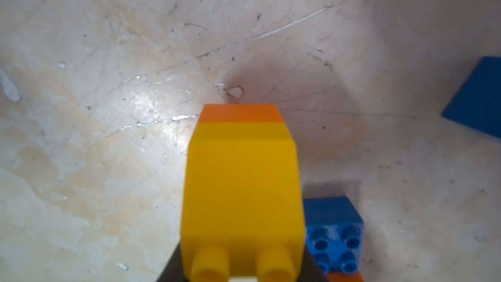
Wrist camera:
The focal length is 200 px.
fingertips to the blue brick located at (333,221) under 3 centimetres? Reply YES or NO.
NO
